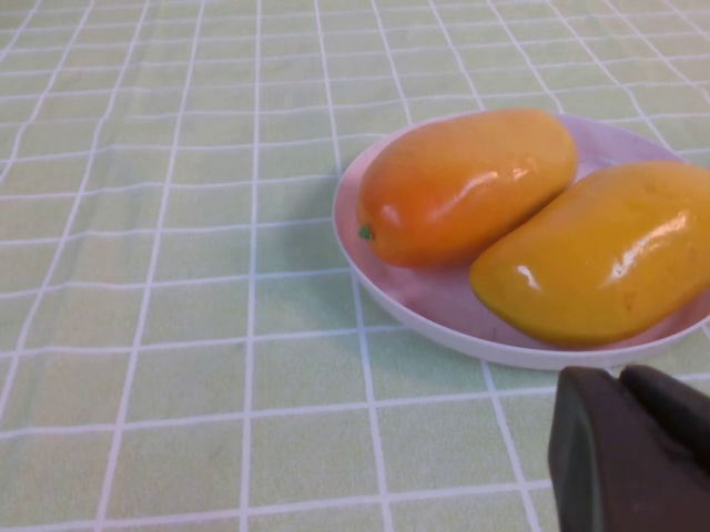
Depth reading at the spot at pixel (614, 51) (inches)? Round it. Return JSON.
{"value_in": 19}
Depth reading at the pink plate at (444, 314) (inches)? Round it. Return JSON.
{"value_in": 12}
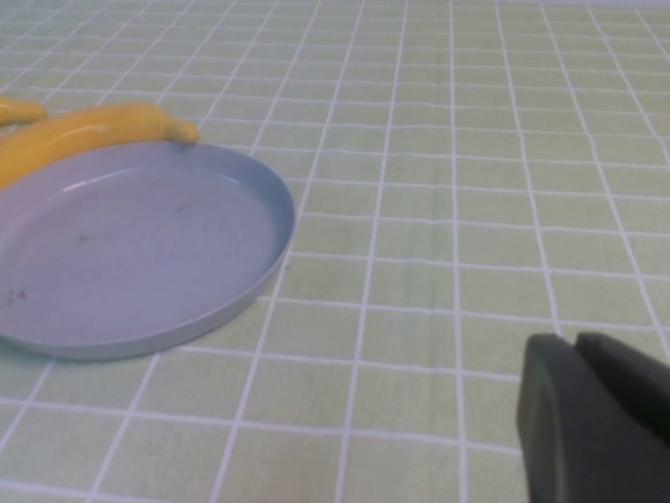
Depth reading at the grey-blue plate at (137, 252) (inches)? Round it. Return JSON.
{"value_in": 15}
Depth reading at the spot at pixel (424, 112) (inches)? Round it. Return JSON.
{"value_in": 21}
